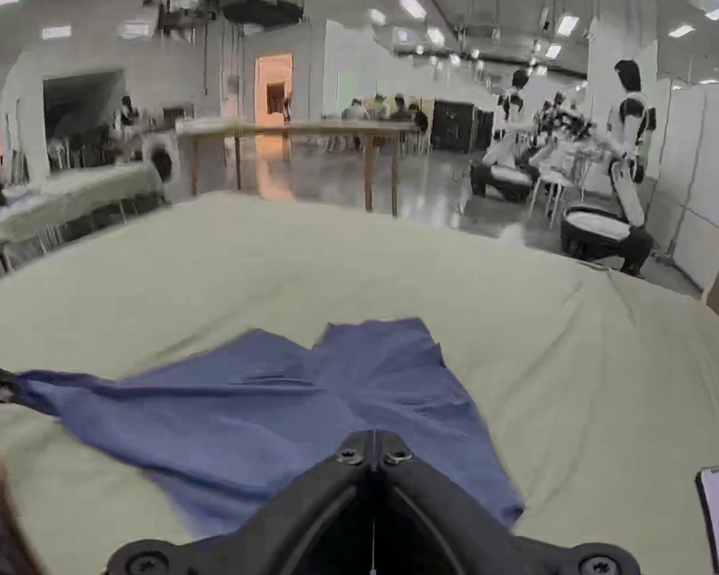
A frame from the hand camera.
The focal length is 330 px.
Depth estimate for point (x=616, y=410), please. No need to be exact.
about 36 cm
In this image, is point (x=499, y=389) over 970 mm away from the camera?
no
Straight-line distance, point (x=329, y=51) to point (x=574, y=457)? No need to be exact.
about 776 cm
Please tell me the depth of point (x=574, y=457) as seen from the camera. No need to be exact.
about 31 cm
